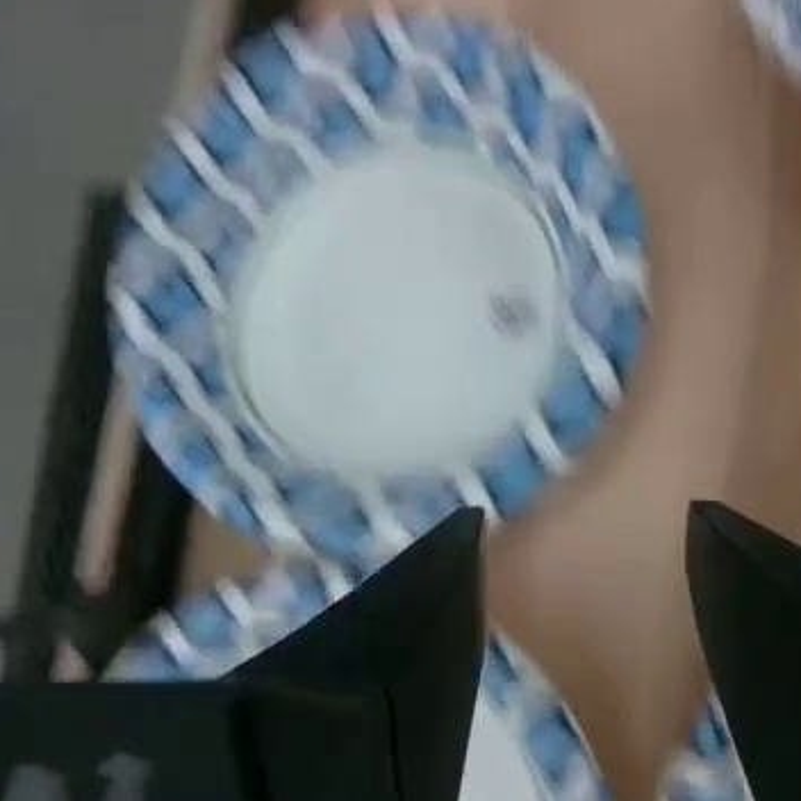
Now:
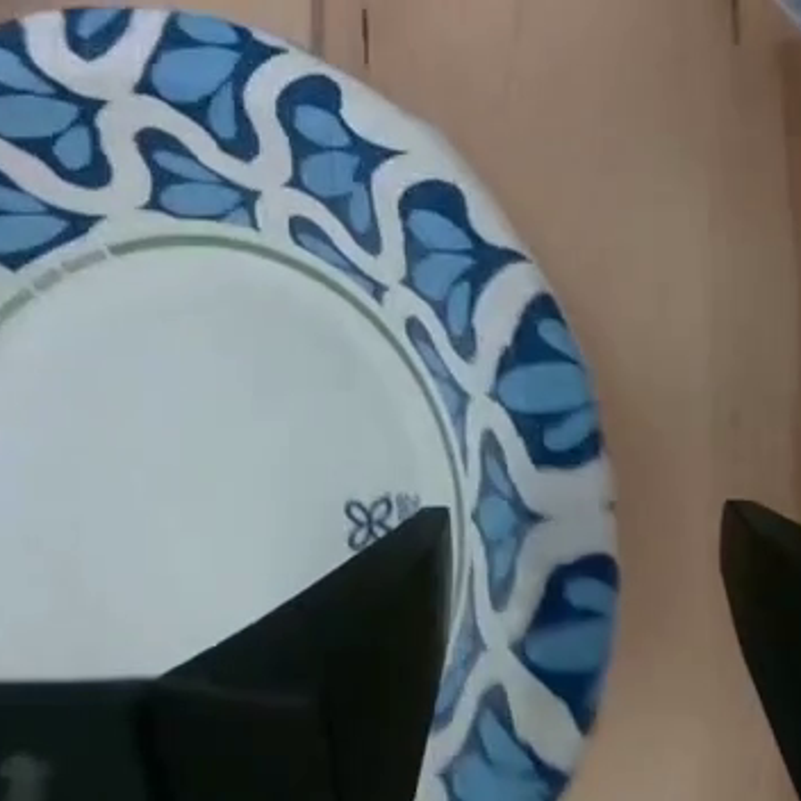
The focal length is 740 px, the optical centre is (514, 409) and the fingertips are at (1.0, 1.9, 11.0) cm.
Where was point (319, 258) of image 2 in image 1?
[504, 172]
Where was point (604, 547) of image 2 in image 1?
[641, 298]
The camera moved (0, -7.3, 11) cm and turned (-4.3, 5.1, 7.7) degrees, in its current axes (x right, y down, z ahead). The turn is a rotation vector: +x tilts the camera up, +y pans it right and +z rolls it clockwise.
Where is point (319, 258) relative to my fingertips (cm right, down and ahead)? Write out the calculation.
Same point in image 1: (504, 172)
Lens distortion: small
With the camera's turn undone = (504, 172) rotated by (4.3, -5.1, -7.7) degrees = (400, 115)
Disparity in y = 115 − 258 = -143 px
Pixels from centre = 115 − 409 = -294 px
Depth = (focal length × move down − pixels from centre × move ahead) / disparity = (740 × (-7.3) − (-294) × 11) / (-143) = (-5402 − (-3234)) / (-143) = -2168 / (-143) = 15.2 cm
Right of the camera = (x − centre x) × depth / focal length = (319 − 514) × 15.2 / 740 = -4.0 cm
Down from the camera = (y − centre y) × depth / focal length = (258 − 409) × 15.2 / 740 = -3.1 cm
From the fingertips = (right, down, depth) − fingertips = (-4.0, -3.1, 15.2) − (1.0, 1.9, 11.0) = (-5.0, -5.0, 4.2) cm
If I closed now, would that point be between the fingertips? no
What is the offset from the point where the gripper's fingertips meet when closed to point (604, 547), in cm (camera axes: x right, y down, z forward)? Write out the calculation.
Same point in image 1: (641, 298)
Lens distortion: small
With the camera's turn undone = (641, 298) rotated by (4.3, -5.1, -7.7) degrees = (556, 230)
Disparity in y = 230 − 547 = -317 px
Pixels from centre = 230 − 409 = -179 px
Depth = (focal length × move down − pixels from centre × move ahead) / disparity = (740 × (-7.3) − (-179) × 11) / (-317) = (-5402 − (-1969)) / (-317) = -3433 / (-317) = 10.8 cm
Right of the camera = (x − centre x) × depth / focal length = (604 − 514) × 10.8 / 740 = 1.3 cm
Down from the camera = (y − centre y) × depth / focal length = (547 − 409) × 10.8 / 740 = 2.0 cm
From the fingertips = (right, down, depth) − fingertips = (1.3, 2.0, 10.8) − (1.0, 1.9, 11.0) = (0.3, 0.1, -0.2) cm
If I closed now, would that point be between the fingertips? yes
